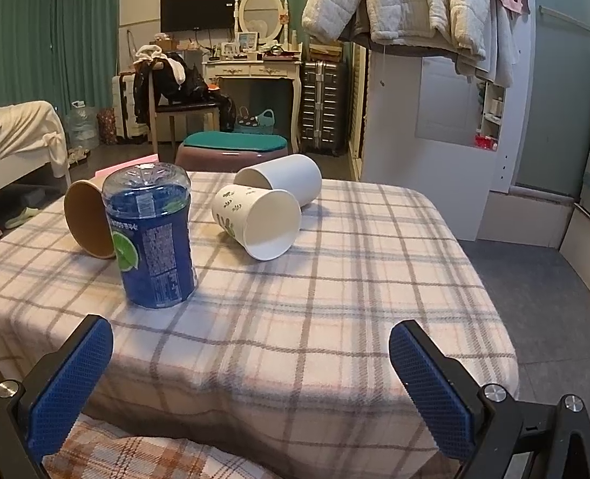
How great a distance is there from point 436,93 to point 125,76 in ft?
8.05

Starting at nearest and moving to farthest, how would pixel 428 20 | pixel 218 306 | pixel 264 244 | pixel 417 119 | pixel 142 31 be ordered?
pixel 218 306, pixel 264 244, pixel 428 20, pixel 417 119, pixel 142 31

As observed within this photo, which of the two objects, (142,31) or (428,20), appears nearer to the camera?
(428,20)

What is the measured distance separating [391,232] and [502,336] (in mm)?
194

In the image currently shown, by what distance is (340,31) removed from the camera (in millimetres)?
924

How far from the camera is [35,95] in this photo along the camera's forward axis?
2.50 m

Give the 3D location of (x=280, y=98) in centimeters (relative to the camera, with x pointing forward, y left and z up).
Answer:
(244.8, 9.5, 109.9)

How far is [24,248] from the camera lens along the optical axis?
31.0 cm

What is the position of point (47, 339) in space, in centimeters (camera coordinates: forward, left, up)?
(21.7, 20.6, -8.9)

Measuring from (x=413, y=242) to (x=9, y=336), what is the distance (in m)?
0.46

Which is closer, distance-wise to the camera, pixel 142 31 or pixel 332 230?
pixel 332 230

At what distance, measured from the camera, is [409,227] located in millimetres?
416

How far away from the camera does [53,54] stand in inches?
101.11

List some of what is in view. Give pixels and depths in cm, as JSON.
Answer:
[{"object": "green cushion", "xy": [235, 141], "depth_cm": 93.0}]

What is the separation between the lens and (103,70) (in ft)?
8.91

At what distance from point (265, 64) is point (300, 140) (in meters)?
0.64

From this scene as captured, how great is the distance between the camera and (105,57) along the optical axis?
2.65 metres

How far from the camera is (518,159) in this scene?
1.27 meters
